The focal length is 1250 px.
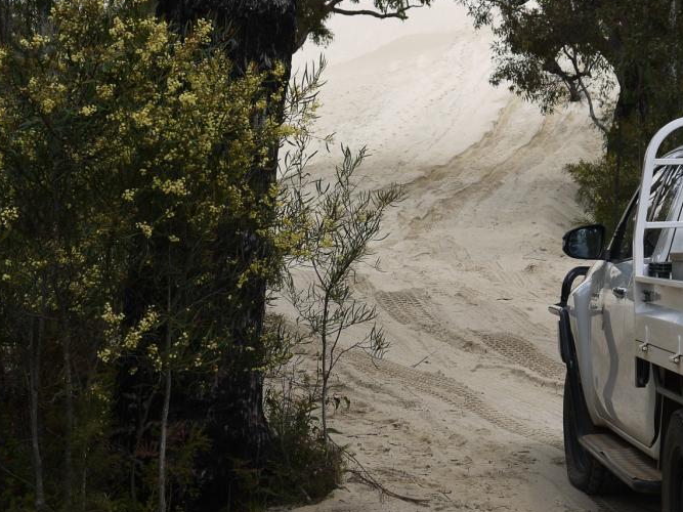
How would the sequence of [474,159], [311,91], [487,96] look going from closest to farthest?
[311,91], [474,159], [487,96]

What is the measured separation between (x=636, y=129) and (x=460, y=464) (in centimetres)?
1369

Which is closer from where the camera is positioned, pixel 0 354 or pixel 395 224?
pixel 0 354

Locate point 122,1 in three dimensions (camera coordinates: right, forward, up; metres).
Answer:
(-0.99, 5.66, 1.15)

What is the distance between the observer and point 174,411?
6727 mm

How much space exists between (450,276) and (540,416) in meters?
8.38

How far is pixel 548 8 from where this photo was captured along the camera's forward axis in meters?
23.3

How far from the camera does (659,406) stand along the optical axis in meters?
5.60

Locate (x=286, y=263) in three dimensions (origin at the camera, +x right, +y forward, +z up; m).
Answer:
(-0.30, 6.73, -0.04)

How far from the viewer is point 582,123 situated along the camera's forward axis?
115 ft

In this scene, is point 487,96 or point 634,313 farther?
point 487,96

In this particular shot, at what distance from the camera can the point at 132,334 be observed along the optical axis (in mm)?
5483

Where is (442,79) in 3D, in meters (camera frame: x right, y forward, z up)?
(3.80, 46.45, 6.63)

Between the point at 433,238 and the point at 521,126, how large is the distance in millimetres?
14672

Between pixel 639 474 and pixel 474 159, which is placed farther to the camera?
pixel 474 159

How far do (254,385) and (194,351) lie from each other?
887 mm

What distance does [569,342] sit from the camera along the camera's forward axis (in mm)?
7695

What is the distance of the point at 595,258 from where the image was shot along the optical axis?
684 cm

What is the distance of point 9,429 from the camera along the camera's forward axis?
622 centimetres

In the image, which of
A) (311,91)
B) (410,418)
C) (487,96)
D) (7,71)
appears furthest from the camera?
(487,96)

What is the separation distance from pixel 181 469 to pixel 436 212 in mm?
18752

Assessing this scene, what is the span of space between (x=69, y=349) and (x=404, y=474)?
2.92m

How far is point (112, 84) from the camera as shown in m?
5.48
